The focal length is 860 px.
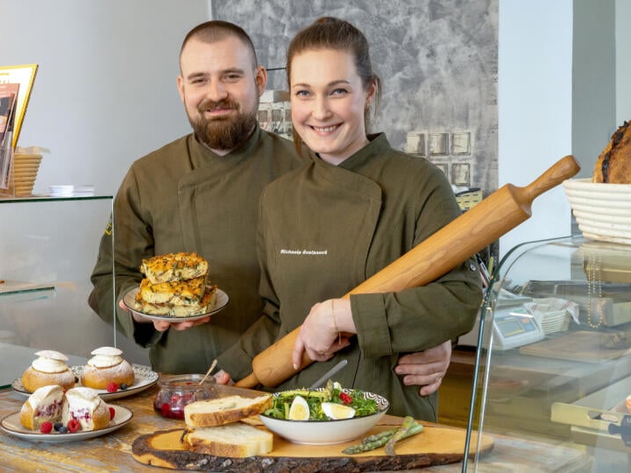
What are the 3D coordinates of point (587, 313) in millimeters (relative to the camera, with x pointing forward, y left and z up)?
(1242, -399, -113)

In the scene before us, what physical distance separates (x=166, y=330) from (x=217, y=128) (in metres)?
0.60

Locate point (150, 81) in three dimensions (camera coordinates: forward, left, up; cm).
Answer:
(556, 106, 99)

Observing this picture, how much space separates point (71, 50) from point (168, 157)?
8.92 ft

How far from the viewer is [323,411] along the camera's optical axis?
1.60m

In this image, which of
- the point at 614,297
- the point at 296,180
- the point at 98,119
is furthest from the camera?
the point at 98,119

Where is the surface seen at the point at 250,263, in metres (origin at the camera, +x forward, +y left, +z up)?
(2.47, 0.19, -0.08)

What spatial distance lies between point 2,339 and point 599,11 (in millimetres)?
4509

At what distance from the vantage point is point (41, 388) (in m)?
1.76

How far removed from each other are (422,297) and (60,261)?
3.08 feet

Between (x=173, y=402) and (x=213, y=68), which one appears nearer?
(x=173, y=402)

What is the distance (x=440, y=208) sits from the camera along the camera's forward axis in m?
2.09

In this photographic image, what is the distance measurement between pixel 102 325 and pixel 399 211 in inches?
33.5

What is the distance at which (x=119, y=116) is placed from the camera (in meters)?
5.36

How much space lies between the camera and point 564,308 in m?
1.26

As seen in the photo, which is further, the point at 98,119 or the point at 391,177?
the point at 98,119

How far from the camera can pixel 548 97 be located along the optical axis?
5.19 m

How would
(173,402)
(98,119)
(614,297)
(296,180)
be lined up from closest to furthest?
(614,297) < (173,402) < (296,180) < (98,119)

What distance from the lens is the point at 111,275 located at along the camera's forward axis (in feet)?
7.65

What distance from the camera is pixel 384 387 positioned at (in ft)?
6.99

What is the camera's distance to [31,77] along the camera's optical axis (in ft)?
7.54

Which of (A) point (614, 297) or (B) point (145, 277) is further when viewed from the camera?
(B) point (145, 277)

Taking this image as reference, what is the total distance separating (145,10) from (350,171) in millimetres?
3757
